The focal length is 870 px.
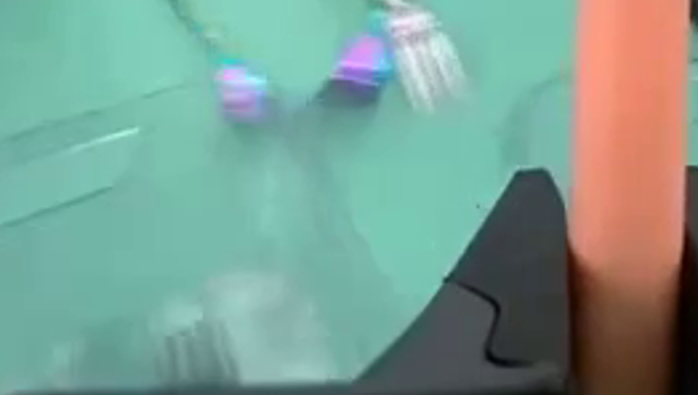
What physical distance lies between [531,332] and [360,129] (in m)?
0.36

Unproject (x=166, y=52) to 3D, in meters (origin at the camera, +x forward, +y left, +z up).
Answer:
(0.463, 0.090, 0.074)

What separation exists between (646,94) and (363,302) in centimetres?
29.9

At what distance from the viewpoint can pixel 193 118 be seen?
17.14 inches

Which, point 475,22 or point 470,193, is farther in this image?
point 475,22

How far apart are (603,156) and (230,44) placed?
0.40 m

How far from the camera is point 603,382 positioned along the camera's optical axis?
0.283ft

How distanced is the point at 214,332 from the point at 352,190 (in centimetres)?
8.5

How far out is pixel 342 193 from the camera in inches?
16.02

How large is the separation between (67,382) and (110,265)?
0.165ft

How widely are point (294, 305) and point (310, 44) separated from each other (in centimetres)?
15.0

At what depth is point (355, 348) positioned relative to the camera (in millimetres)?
362

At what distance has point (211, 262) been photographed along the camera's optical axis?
0.39 m

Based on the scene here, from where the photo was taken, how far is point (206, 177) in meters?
0.42

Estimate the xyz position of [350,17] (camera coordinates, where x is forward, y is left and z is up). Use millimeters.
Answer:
(473, -1, 96)

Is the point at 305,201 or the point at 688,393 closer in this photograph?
the point at 688,393

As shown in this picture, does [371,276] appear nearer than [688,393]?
No

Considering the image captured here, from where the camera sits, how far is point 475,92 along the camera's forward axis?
43.9 cm

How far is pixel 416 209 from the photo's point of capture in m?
0.40

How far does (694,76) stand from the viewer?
1.488 feet

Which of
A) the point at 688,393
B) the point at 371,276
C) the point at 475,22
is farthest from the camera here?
the point at 475,22

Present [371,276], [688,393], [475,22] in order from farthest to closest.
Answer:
[475,22] → [371,276] → [688,393]

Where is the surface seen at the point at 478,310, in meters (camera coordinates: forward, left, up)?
(0.074, -0.011, -0.009)
